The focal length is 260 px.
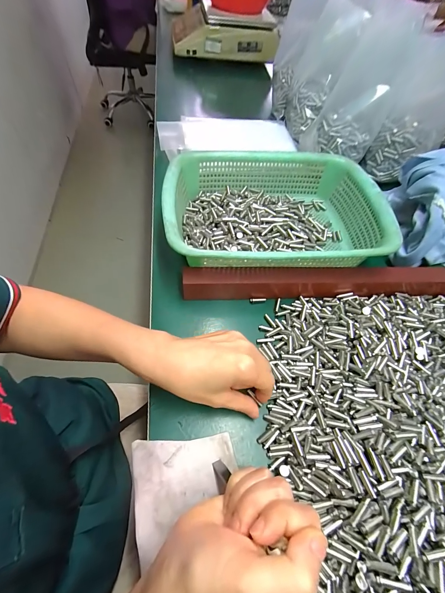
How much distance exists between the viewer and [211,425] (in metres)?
0.26

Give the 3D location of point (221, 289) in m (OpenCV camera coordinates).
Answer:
(-0.001, -0.009, 0.323)

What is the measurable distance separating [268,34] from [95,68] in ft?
5.54

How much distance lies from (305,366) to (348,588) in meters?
0.17

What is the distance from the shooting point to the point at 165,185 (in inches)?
13.39

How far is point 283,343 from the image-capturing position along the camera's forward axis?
308mm

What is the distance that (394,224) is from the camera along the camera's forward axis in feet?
1.08

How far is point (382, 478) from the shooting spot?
212 mm

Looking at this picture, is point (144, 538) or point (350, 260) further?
point (350, 260)

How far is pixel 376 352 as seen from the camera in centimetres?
27.7

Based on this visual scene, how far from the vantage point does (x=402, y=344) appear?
28.9 centimetres

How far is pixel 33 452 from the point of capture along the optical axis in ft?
0.65

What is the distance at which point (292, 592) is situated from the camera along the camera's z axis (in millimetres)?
124

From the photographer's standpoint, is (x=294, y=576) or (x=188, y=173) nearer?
(x=294, y=576)

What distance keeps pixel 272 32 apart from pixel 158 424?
106.6cm

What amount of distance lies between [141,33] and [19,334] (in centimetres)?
203.4

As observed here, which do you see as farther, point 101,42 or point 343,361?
point 101,42

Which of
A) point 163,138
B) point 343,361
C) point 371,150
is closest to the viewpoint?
point 343,361

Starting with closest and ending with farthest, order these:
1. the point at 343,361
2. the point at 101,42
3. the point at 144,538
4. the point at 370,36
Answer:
the point at 144,538 < the point at 343,361 < the point at 370,36 < the point at 101,42

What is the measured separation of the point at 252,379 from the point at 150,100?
2.63 metres

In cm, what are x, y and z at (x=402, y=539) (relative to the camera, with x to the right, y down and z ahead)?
(13.0, 17.6, 18.6)

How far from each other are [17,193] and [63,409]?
5.047 feet

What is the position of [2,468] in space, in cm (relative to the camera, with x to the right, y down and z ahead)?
(-13.6, 10.6, 15.8)
